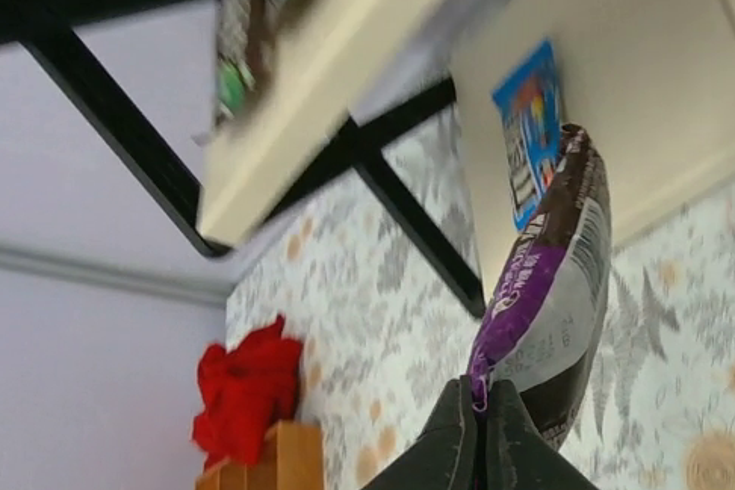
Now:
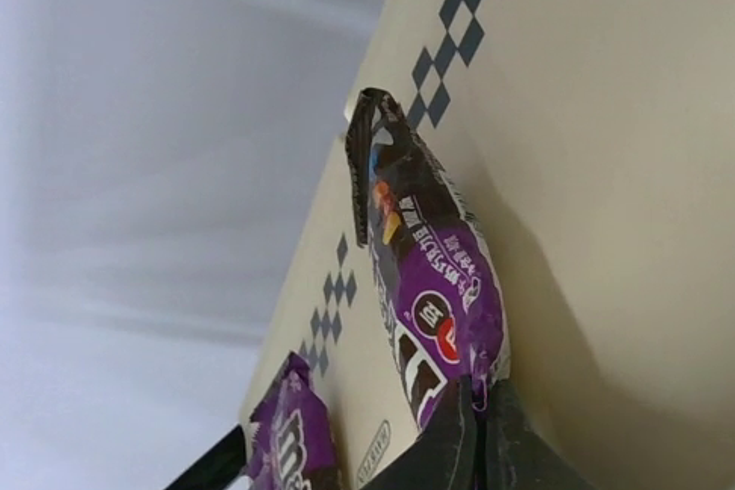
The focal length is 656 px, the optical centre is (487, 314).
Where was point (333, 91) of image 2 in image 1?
out of view
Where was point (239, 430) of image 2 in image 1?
out of view
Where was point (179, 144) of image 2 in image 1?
out of view
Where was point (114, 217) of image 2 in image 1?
out of view
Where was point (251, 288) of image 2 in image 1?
out of view
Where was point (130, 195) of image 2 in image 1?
out of view
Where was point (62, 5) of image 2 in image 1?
out of view
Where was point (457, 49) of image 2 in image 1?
out of view
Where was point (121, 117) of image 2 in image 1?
out of view
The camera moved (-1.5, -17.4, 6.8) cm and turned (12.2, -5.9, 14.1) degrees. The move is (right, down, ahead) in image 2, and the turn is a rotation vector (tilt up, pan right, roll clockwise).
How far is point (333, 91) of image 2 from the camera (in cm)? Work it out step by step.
Same point in image 1: out of view, so can't triangulate
Estimated depth ≈ 40.6 cm
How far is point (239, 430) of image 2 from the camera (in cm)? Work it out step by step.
Same point in image 1: out of view, so can't triangulate
Estimated depth ≈ 42.9 cm
